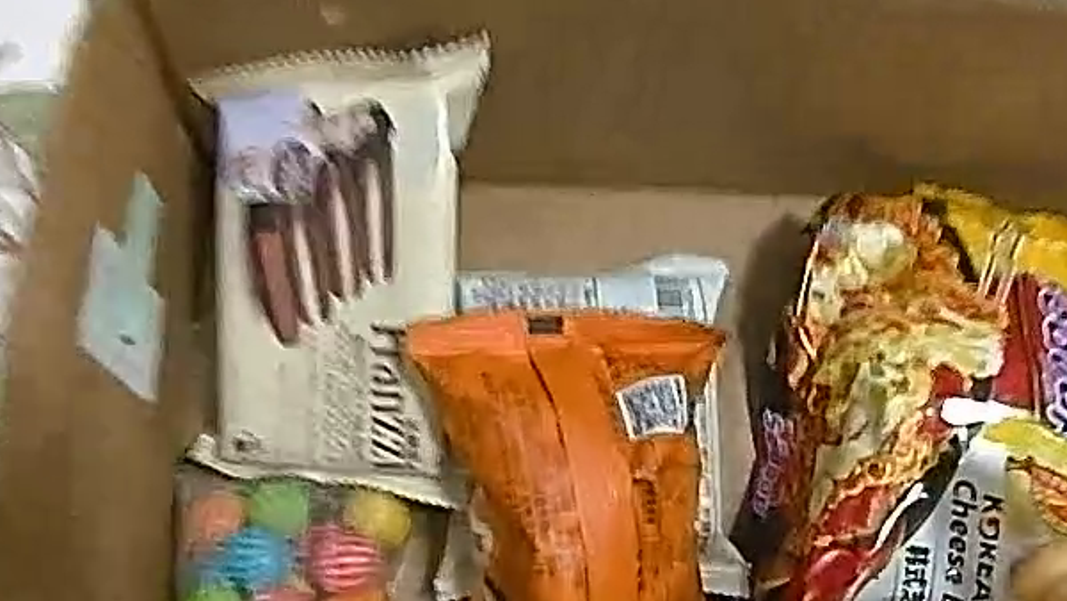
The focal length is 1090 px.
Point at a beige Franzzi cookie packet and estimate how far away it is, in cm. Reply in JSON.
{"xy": [342, 148], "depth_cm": 23.3}
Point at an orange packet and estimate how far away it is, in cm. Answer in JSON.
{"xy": [569, 413], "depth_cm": 23.3}
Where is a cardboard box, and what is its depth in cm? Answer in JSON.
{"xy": [667, 100], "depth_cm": 25.7}
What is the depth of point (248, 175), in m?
0.235
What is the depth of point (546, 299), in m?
0.267
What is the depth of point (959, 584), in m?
0.243
